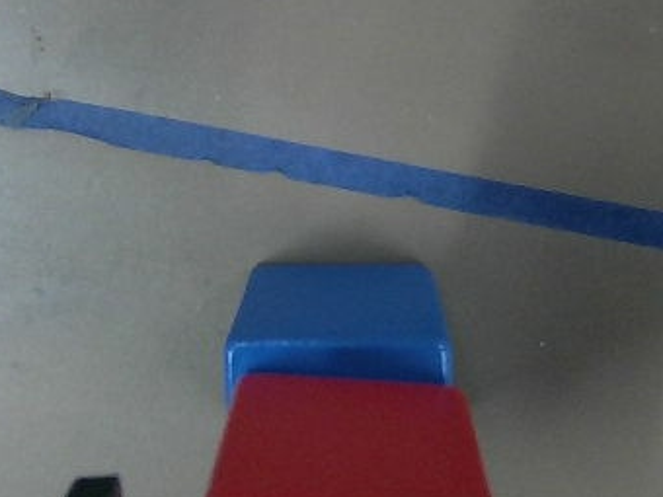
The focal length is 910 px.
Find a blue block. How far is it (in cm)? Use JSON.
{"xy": [324, 320], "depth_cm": 20.7}
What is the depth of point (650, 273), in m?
0.239
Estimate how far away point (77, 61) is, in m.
0.230
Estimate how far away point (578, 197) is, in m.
0.234
